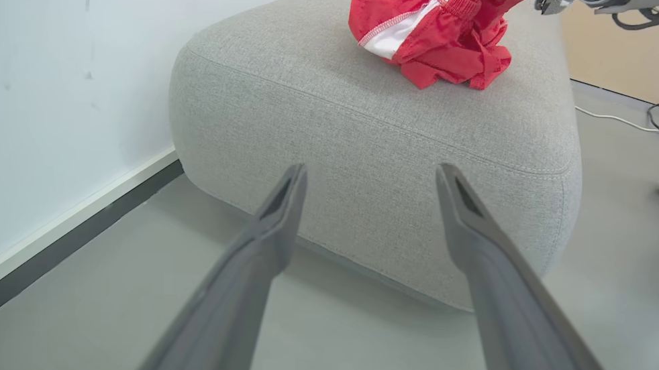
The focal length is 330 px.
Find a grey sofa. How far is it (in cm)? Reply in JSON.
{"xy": [376, 128], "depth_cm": 35.3}
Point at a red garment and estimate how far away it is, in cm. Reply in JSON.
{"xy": [433, 21], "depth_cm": 32.2}
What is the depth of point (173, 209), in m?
0.58
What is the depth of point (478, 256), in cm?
9.1
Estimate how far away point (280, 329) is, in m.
0.46
